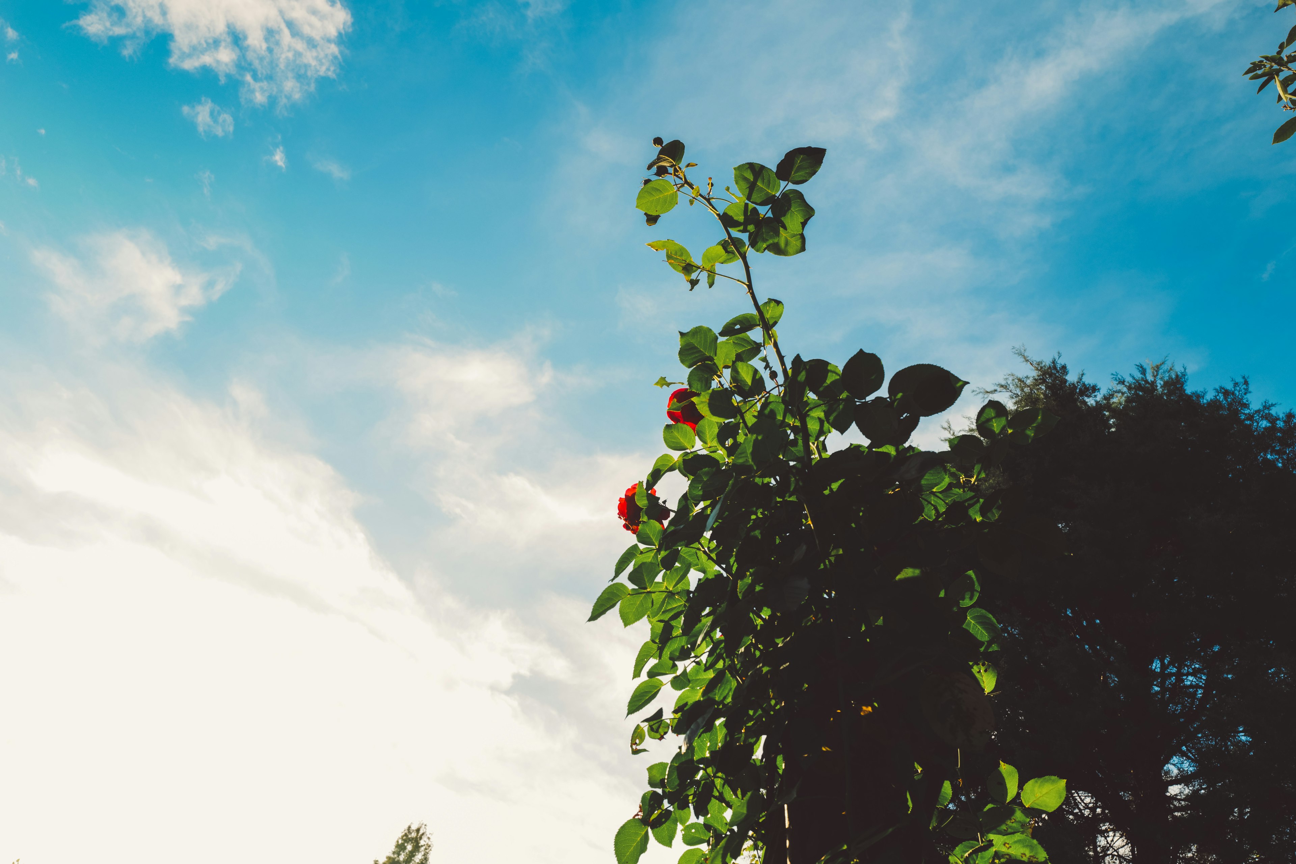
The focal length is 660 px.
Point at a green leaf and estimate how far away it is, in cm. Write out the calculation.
Pixel: (924, 389)
Edges: (887, 390), (966, 385)
Size in pixels = sqrt((966 - 887)^2 + (390 - 385)^2) = 79 px
Real size ≈ 6.0 cm
Distance from the camera = focal length * real size / size in pixels = 660 * 6.0 / 79 = 50.1 cm
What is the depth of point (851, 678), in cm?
46.7
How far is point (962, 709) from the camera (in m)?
0.42
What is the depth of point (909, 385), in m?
0.50
